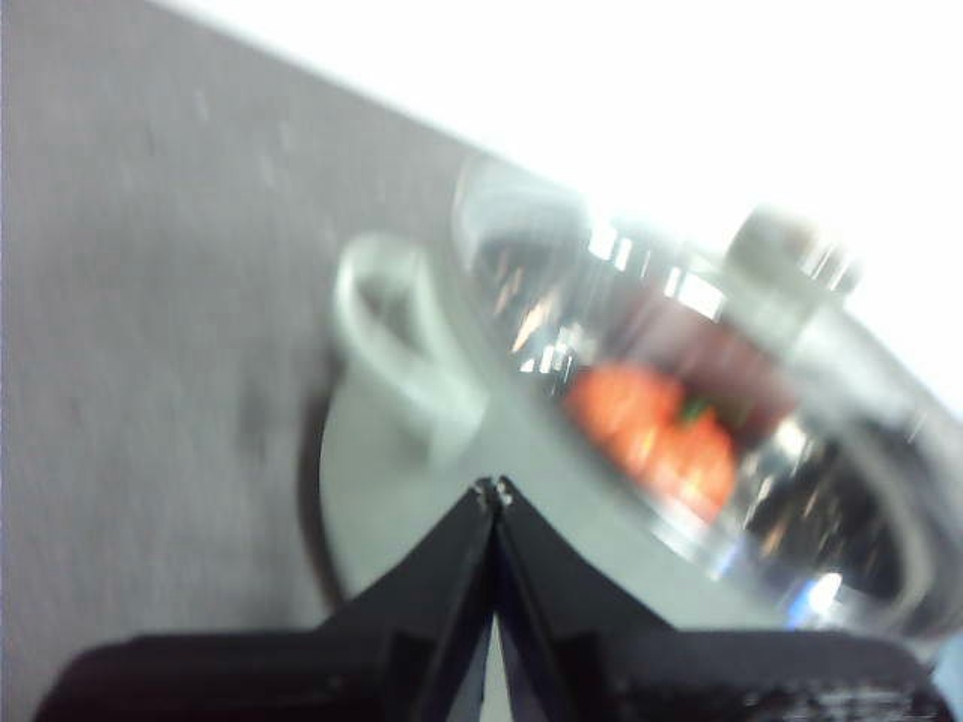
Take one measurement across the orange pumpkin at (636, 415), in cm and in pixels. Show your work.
Physical size ≈ 8.3 cm
Endpoints: (585, 371), (729, 496)
Size in the image = √((729 − 585)² + (496 − 371)²) = 191 px
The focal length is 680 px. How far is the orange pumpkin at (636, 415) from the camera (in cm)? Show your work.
Depth = focal length × physical size ÷ size in the image = 680 × 8.3 ÷ 191 = 29.5 cm
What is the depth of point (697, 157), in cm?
91.3
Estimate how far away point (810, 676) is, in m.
0.05
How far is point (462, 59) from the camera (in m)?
0.75
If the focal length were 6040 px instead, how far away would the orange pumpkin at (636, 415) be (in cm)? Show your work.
Depth = focal length × physical size ÷ size in the image = 6040 × 8.3 ÷ 191 = 262.5 cm
